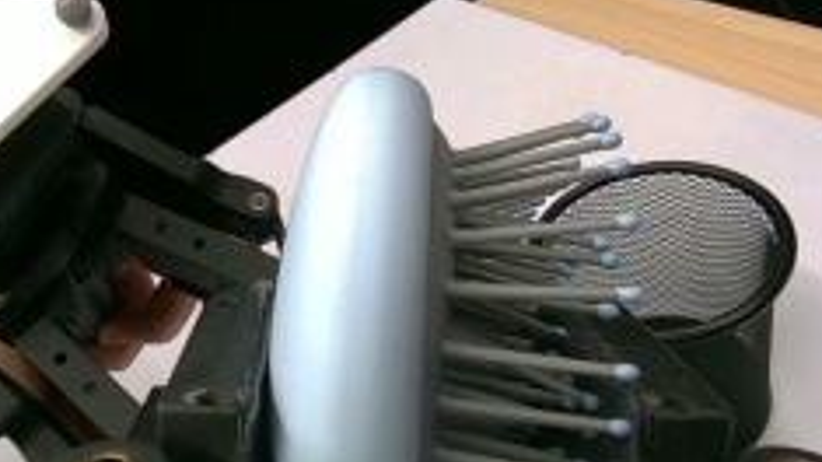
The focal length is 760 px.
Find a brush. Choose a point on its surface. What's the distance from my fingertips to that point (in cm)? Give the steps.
Where the fingertips would meet: pixel (390, 342), depth ≈ 11.2 cm
Brush: pixel (449, 432), depth ≈ 8.9 cm
Forward = object depth − fingertip depth = 8.9 − 11.2 = -2.3 cm
Right of the fingertips ≈ 0.5 cm
Down from the fingertips ≈ 0.9 cm
Straight-line distance = √(forward² + right² + down²) = √((-2.3)² + 0.5² + 0.9²) = 2.5 cm
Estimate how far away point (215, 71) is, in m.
1.114
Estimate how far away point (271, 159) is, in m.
0.577
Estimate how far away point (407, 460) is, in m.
0.074
